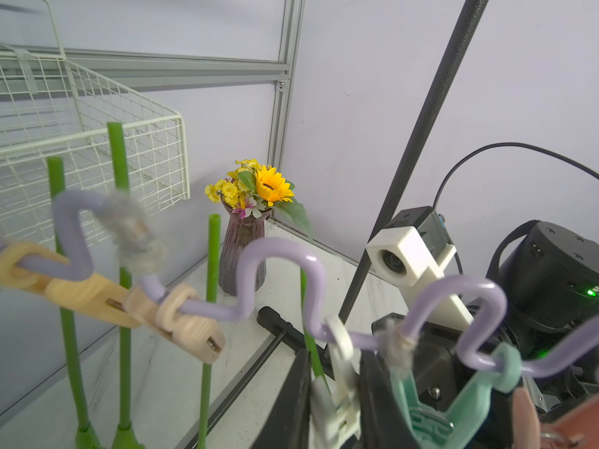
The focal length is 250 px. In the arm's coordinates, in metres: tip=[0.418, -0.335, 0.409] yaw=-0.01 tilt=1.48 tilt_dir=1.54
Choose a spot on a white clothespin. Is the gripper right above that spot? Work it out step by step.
White clothespin: pixel (334, 409)
Going straight down, the gripper lands at: (337, 363)
Error right in the picture ~ -0.003 m
Error up in the picture ~ -0.016 m
Picture right, in the arm's axes = (cos(yaw), sin(yaw)) = (cos(-0.01), sin(-0.01)) = (1.000, -0.010)
Picture up, in the arm's axes = (-sin(yaw), cos(yaw)) = (0.010, 1.000)
Move = error right * picture right + error up * picture up = -0.003 * (1.000, -0.010) + (-0.016) * (0.010, 1.000) = (-0.003, -0.016) m
Target = tip + move = (0.418, -0.335) + (-0.003, -0.016) = (0.415, -0.351) m
Distance to move = sqrt((-0.003)**2 + (-0.016)**2) = 0.016 m
Lined up (within 0.02 m)? 0.016 < 0.02, so yes
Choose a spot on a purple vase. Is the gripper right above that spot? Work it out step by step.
Purple vase: pixel (246, 229)
Going straight down, the gripper lands at: (337, 363)
Error right in the picture ~ -0.122 m
Error up in the picture ~ 0.344 m
Picture right, in the arm's axes = (cos(yaw), sin(yaw)) = (cos(-0.01), sin(-0.01)) = (1.000, -0.010)
Picture up, in the arm's axes = (-sin(yaw), cos(yaw)) = (0.010, 1.000)
Move = error right * picture right + error up * picture up = -0.122 * (1.000, -0.010) + 0.344 * (0.010, 1.000) = (-0.119, 0.345) m
Target = tip + move = (0.418, -0.335) + (-0.119, 0.345) = (0.299, 0.010) m
Distance to move = sqrt((-0.119)**2 + 0.345**2) = 0.365 m
Lined up (within 0.02 m)? 0.365 >= 0.02, so no
